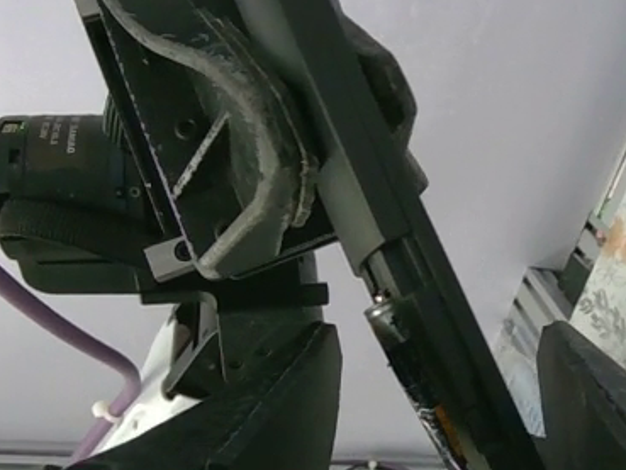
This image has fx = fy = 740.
Operator: How far away from the viewer does pixel 409,340 sit, in inches? Tell me briefly.
Robot: It's 4.8 inches away.
Operator: delta depth pixel 525,199 vs pixel 521,428, in inches? Tell me briefly.
Robot: Pixel 525,199 is farther by 24.9 inches.
Operator: Depth estimate for pixel 394,106, please. (in inches) Tell me briefly.
Robot: It's 5.2 inches away.
Operator: quick check: pixel 385,114 or pixel 328,267 closer to cam? Tell me briefly.
Robot: Should be pixel 385,114.
Operator: depth from camera for pixel 119,316
(in inches) Tell me briefly.
Robot: It's 29.8 inches away.
Operator: I'd like to know the distance between pixel 394,106 and pixel 521,428. (in inches) Tell me briefly.
Robot: About 2.4 inches, straight-line.
